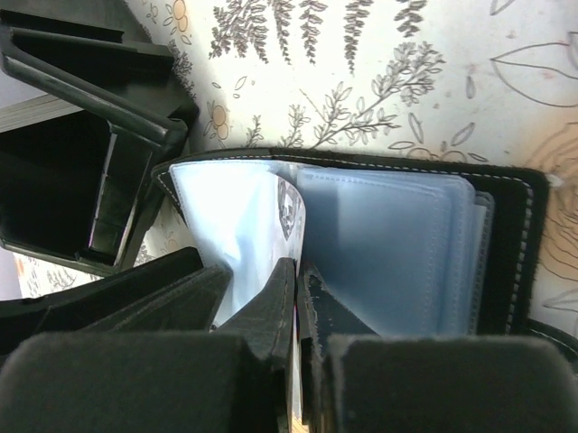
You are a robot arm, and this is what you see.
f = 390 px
real distance point (508, 330) to point (223, 253) - 5 inches
farther one between point (223, 253) and point (312, 80) - point (223, 253)
depth margin point (356, 50) over point (508, 330) - 1 inch
point (236, 309) camera depth - 8 inches
point (575, 268) range from camera - 4 inches
lens-to-point (479, 99) distance - 4 inches
